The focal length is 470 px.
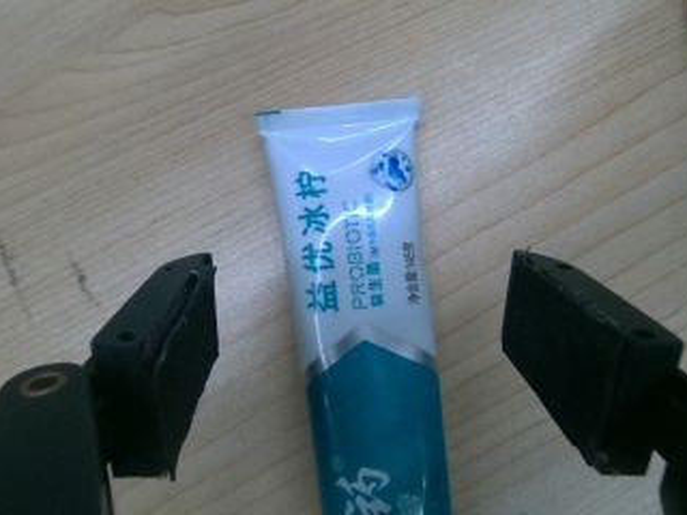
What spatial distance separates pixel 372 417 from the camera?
114 millimetres

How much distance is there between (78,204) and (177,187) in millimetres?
33

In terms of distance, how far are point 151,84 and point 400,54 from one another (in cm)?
7.9

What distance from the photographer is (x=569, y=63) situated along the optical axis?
14.1cm

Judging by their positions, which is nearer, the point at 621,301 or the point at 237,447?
the point at 621,301

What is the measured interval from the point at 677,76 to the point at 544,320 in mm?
100

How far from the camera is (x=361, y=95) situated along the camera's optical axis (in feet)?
0.466

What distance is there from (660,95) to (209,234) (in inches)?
5.43

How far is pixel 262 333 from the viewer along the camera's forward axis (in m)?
0.138

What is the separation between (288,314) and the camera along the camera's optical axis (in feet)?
0.453

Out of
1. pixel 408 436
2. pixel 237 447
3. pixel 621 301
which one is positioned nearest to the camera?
pixel 621 301

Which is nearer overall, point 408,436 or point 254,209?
point 408,436

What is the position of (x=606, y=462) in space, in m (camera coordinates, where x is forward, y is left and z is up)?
(0.077, -0.042, -0.033)

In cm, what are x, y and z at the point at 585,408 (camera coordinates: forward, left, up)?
(7.9, -4.0, -2.5)

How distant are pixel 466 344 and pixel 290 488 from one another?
0.066 m

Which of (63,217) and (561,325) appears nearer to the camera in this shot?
(561,325)

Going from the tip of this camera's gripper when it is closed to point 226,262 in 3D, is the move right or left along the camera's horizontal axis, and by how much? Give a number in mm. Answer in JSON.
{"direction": "left", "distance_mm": 38}

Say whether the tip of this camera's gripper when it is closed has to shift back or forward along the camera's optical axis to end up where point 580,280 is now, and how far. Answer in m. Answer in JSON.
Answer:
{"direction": "back", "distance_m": 0.027}

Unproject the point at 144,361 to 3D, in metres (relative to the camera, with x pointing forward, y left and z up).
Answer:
(0.065, 0.029, -0.015)

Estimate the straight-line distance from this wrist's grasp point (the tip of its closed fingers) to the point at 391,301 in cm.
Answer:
1.3

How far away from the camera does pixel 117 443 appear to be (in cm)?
6.9

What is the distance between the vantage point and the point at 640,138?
138 mm

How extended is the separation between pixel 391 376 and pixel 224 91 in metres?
0.099

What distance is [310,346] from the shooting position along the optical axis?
0.119 meters

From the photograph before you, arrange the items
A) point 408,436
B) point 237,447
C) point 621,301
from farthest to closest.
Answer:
1. point 237,447
2. point 408,436
3. point 621,301

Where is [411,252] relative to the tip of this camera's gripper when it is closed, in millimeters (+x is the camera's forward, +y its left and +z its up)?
(10, -15, 9)

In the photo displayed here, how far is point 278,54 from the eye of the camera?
0.144 m
